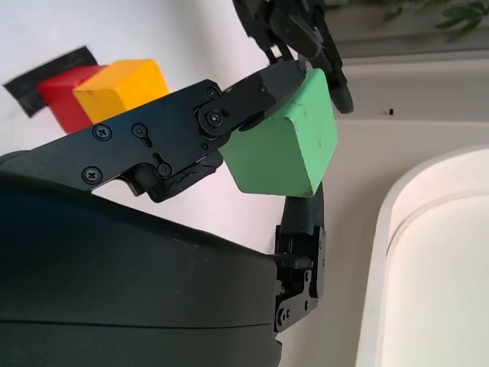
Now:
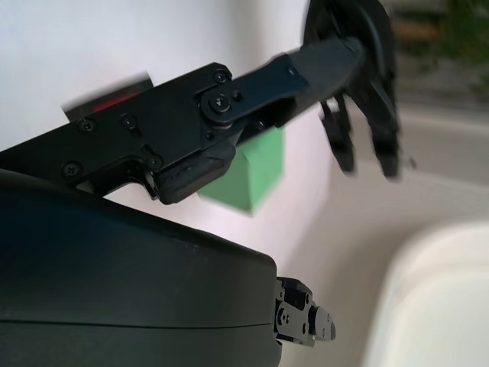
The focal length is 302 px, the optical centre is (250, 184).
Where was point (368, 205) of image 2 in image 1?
[350, 158]
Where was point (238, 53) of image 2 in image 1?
[179, 20]
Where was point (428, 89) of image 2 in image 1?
[396, 37]
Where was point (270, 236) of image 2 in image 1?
[256, 201]
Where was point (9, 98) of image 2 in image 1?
out of view
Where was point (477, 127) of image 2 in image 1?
[450, 66]
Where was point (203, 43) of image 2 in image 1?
[139, 13]
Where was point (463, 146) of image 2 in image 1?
[438, 87]
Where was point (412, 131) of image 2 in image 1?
[388, 82]
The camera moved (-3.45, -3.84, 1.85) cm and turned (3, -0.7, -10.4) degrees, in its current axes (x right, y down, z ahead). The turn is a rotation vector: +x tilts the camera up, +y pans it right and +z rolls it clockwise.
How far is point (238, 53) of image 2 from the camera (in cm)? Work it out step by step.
Match in image 1: (179, 20)
Lens distortion: small
Corrected for the turn = (179, 20) rotated by (-3, 0.7, 10.4) degrees = (213, 31)
Disparity in x = 213 − 238 = -25 px
Pixels from centre = 213 − 250 = -37 px
Depth = (focal length × move right − pixels from centre × move ahead) ÷ disparity = (302 × (-3.45) − (-37) × 1.85) ÷ (-25) = (-1041.9 − (-68.45)) ÷ (-25) = -973.45 ÷ (-25) = 38.9 cm
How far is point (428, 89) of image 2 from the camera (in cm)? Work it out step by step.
Match in image 1: (396, 37)
Lens distortion: small
Corrected for the turn = (396, 37) rotated by (-3, 0.7, 10.4) degrees = (420, 83)
Disparity in x = 420 − 428 = -8 px, too small to triangulate
Depth by eye ≈ 172.1 cm
